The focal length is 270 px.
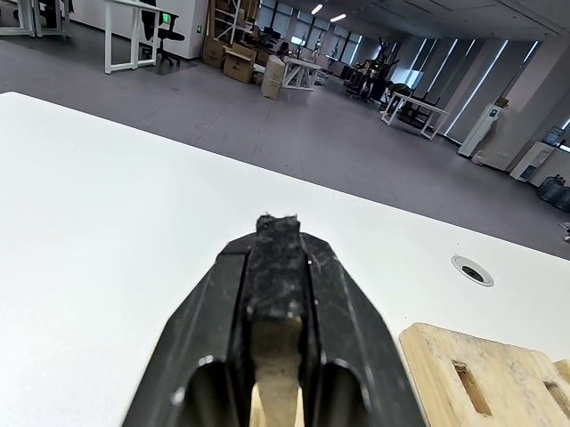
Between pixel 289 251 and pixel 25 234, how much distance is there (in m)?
0.244

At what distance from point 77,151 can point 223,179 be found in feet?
0.544

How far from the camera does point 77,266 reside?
20.1 cm

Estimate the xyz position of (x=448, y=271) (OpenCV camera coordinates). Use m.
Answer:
(0.219, 0.059, 0.361)

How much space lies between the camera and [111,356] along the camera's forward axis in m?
0.163

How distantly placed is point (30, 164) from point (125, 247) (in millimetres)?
154

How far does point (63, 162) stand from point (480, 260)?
1.863ft

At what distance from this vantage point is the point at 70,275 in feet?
0.639

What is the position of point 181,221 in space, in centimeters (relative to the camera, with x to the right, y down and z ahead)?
(-10.6, -0.7, 27.6)

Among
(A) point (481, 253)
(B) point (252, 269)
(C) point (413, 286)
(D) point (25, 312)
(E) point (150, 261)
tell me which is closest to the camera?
(B) point (252, 269)

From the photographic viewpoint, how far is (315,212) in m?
0.377

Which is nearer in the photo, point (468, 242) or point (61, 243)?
point (61, 243)

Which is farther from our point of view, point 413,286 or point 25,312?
point 413,286

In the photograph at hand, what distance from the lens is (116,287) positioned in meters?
0.198

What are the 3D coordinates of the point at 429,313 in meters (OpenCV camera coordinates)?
(0.152, 0.090, 0.283)

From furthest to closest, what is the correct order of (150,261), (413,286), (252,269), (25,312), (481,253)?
(481,253) → (413,286) → (150,261) → (25,312) → (252,269)

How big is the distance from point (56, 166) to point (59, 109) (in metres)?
0.157

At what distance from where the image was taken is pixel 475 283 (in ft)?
1.178

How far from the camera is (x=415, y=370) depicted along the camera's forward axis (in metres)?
0.205

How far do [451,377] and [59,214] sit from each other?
0.336 m

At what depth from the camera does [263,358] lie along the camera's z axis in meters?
0.063

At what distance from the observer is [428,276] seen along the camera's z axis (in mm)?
339
